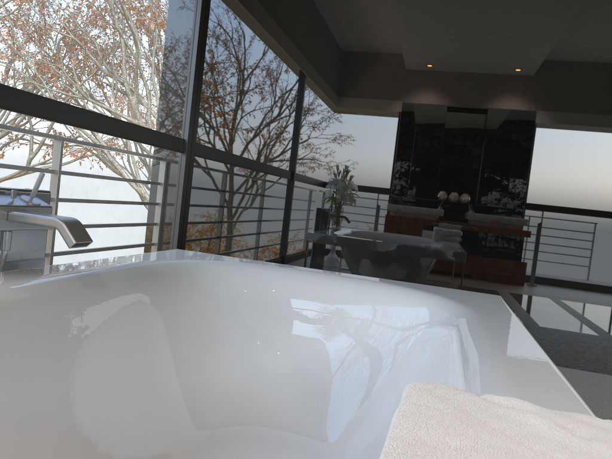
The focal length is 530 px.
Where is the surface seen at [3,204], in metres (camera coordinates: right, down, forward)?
(-0.76, -0.05, 1.33)

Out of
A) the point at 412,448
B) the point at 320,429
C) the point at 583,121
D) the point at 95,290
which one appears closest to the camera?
the point at 412,448

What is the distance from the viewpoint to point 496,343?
3.85 ft

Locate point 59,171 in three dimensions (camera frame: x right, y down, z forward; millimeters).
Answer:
(-2370, -503, 5094)

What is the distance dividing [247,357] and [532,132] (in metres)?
2.13

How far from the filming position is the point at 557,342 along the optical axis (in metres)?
3.00

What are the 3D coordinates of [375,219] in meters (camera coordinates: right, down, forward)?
(0.42, -0.03, 3.24)

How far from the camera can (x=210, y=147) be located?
3.49 m

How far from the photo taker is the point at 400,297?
1837 mm

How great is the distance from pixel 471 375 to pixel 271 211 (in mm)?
2494

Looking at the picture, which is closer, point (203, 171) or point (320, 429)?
point (320, 429)

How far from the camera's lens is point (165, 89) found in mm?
7041

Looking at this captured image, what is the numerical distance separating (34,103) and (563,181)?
2.70 m

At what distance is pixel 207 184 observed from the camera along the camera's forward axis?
3.50 metres

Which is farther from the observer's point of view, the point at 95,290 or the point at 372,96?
the point at 372,96

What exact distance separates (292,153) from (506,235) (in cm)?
138

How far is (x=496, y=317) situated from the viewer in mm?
1498

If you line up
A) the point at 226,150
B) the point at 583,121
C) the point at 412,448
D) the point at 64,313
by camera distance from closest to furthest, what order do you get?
the point at 412,448 < the point at 64,313 < the point at 583,121 < the point at 226,150

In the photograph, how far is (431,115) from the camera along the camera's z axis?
315cm

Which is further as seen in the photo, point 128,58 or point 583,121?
point 128,58

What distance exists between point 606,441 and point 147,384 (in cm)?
140

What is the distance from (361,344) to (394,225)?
4.86 feet

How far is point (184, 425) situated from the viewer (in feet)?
5.21
